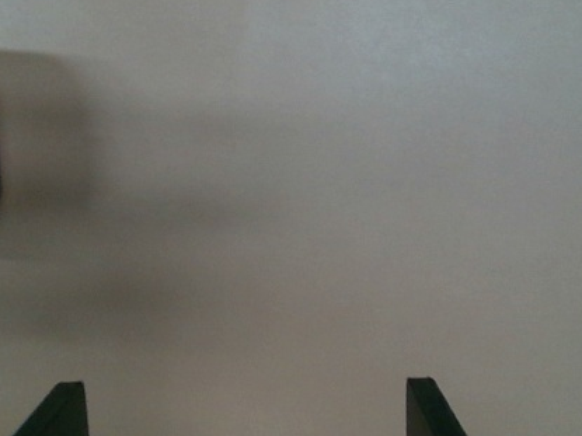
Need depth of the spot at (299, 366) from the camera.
28.8 inches

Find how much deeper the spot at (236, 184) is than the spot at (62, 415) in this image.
20.8 inches

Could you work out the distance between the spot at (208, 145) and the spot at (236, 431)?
15.7 inches

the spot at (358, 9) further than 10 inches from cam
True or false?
true

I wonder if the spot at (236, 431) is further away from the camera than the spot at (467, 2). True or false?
true

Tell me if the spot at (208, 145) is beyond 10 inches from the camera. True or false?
true

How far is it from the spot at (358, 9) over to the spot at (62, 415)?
22.3 inches

